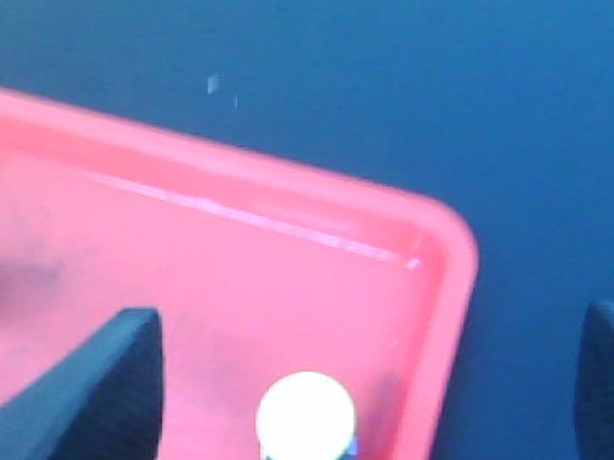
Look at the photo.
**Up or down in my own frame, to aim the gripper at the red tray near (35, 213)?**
down

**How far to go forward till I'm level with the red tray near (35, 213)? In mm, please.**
333

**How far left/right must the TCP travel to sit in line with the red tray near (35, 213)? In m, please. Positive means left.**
0.191

